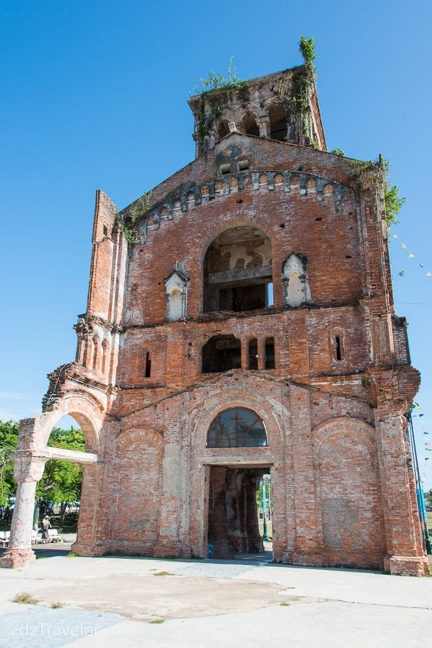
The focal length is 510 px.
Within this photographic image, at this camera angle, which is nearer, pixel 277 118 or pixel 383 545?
pixel 383 545

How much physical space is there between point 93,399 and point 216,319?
509cm

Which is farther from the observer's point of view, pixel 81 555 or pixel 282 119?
pixel 282 119

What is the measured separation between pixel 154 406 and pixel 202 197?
28.1ft

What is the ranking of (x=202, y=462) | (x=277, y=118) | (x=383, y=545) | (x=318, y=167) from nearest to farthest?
(x=383, y=545)
(x=202, y=462)
(x=318, y=167)
(x=277, y=118)

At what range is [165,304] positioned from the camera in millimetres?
19438

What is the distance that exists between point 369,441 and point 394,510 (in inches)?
80.3

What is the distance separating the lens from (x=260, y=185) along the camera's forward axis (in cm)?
1991

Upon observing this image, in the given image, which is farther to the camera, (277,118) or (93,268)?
(277,118)

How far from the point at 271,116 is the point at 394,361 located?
52.7ft

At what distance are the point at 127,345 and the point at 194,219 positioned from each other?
5635mm

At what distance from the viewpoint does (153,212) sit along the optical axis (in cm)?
2111

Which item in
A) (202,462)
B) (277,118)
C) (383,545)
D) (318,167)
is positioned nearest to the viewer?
(383,545)

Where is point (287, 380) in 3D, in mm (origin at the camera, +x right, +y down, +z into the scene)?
(2321, 1838, 16547)

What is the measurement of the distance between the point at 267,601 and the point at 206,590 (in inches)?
66.4

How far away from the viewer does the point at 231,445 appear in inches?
660

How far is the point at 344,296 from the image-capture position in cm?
1720

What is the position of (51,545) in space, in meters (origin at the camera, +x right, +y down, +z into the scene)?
(-7.19, 9.66, 22.27)

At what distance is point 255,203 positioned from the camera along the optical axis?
1975 centimetres

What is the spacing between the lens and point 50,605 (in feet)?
28.6

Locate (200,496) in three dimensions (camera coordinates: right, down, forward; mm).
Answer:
(-487, 5528, 16344)

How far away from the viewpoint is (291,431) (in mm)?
15891

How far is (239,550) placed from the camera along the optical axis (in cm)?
2038
